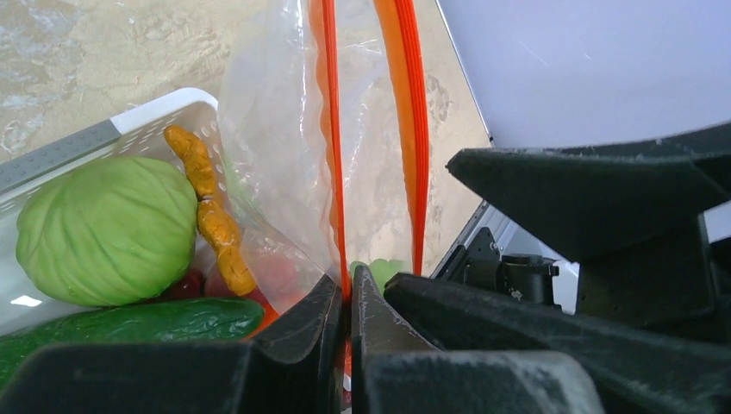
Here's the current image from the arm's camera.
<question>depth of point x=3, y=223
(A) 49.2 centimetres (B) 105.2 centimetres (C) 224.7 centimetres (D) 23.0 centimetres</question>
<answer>D</answer>
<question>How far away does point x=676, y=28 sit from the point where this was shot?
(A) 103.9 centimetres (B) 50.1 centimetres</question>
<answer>B</answer>
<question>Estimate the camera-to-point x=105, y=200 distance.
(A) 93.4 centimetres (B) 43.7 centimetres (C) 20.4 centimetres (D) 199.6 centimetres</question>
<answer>C</answer>
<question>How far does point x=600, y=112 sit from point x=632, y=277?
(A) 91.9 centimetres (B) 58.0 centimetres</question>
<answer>B</answer>
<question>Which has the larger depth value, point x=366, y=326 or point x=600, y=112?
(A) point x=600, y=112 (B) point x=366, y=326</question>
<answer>A</answer>
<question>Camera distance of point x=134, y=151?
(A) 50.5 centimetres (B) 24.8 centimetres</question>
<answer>B</answer>
